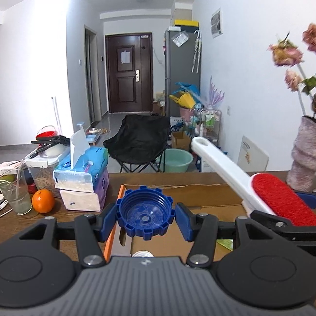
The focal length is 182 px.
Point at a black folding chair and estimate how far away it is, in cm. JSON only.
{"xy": [138, 143], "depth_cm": 169.5}
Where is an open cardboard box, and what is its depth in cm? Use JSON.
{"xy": [196, 192], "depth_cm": 41.7}
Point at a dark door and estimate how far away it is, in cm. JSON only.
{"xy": [129, 73], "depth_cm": 417.0}
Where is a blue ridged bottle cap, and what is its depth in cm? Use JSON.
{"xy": [145, 215], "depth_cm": 16.1}
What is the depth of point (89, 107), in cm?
339.5
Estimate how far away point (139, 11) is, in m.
3.162
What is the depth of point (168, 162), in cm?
197.5
